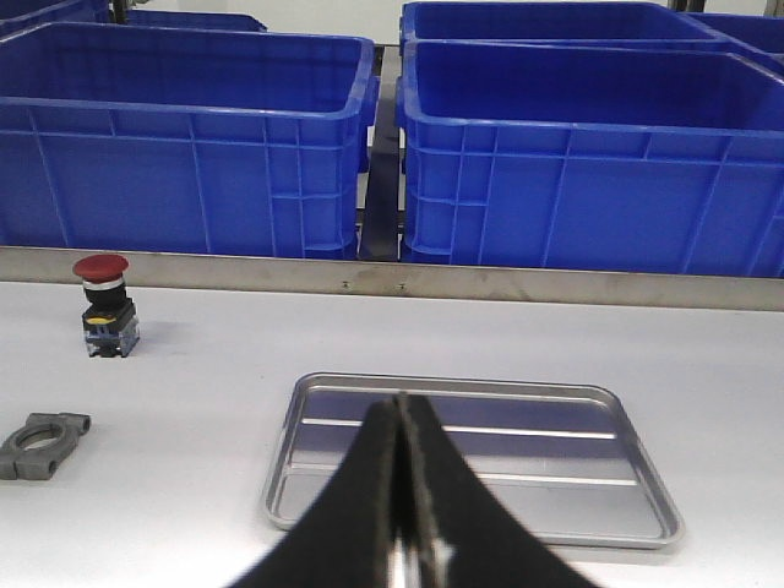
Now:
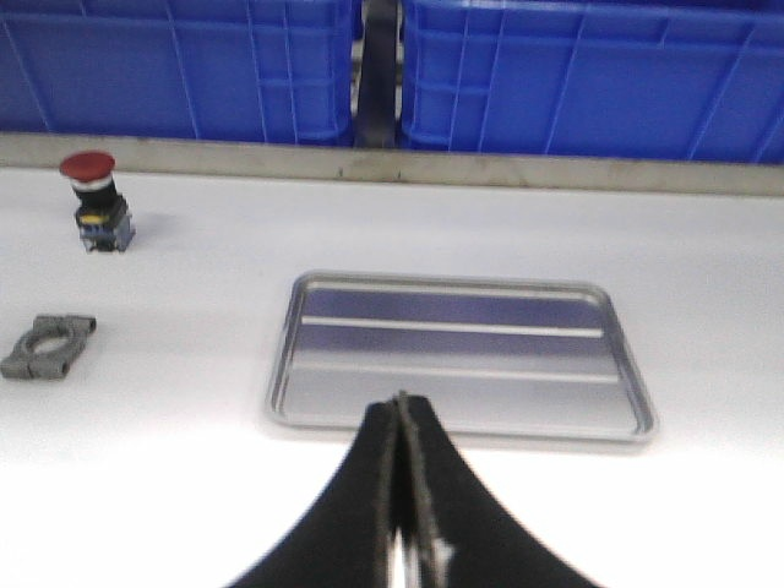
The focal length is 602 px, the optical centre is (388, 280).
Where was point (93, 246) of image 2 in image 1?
[96, 351]
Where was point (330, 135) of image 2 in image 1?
[336, 248]
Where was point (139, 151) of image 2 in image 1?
[151, 265]
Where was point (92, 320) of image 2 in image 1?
[87, 418]
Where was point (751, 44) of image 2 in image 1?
[729, 158]
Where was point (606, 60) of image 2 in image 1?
[596, 178]
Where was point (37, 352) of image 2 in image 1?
[26, 449]
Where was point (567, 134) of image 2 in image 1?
[564, 247]
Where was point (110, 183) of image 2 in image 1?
[121, 284]
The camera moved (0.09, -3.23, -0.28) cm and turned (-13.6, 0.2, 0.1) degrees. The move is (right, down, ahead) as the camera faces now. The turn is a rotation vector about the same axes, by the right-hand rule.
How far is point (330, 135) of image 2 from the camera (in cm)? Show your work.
In image 1: (336, 248)
Lens distortion: small
Without the rotation = (336, 248) rotated by (13.6, -0.2, -0.1) degrees = (331, 100)
Disparity in y = 100 - 135 = -35 px
Pixels from centre = 100 - 280 = -180 px
Depth = (focal length · move down - pixels from centre · move ahead) / disparity = (602 · (-3.23) - (-180) · (-0.28)) / (-35) = (-1944.46 - 50.4) / (-35) = -1994.86 / (-35) = 57.0 cm
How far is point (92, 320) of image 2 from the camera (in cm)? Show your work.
In image 1: (87, 418)
Lens distortion: small
Without the rotation = (87, 418) rotated by (13.6, -0.2, -0.1) degrees = (92, 273)
Disparity in y = 273 - 320 = -47 px
Pixels from centre = 273 - 280 = -7 px
Depth = (focal length · move down - pixels from centre · move ahead) / disparity = (602 · (-3.23) - (-7) · (-0.28)) / (-47) = (-1944.46 - 1.96) / (-47) = -1946.42 / (-47) = 41.4 cm
